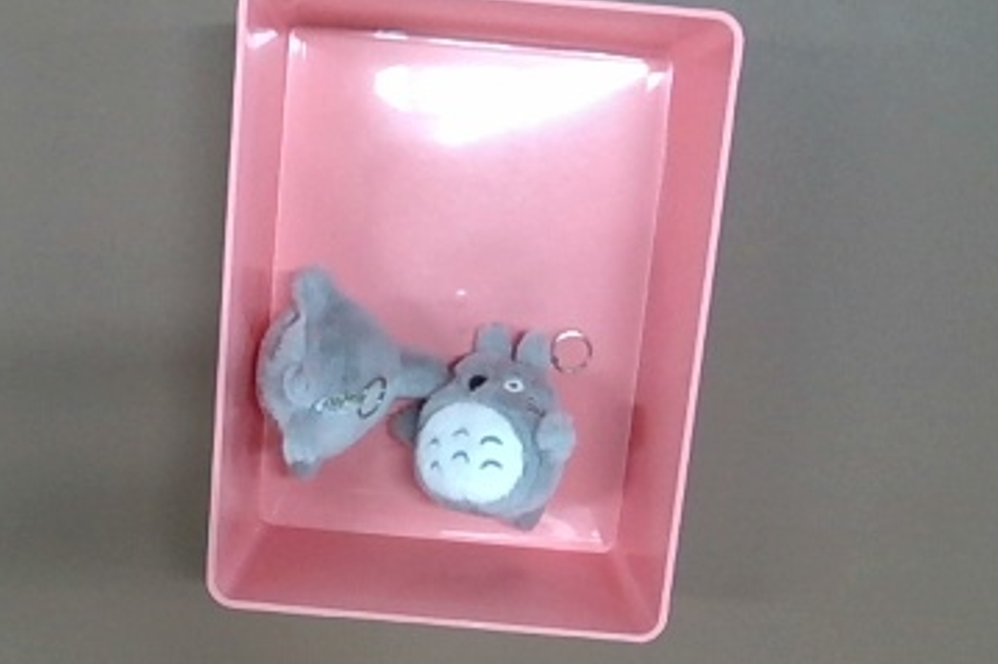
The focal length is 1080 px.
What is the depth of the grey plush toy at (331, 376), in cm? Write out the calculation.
Physical size: about 8.3 cm
Edge pixels: (282, 441), (375, 320)
Size in pixels = sqrt((375 - 282)^2 + (441 - 320)^2) = 153 px
Distance = focal length * physical size / size in pixels = 1080 * 8.3 / 153 = 58.6 cm
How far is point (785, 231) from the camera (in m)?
0.62
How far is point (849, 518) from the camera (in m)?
0.65
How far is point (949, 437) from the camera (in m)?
0.64
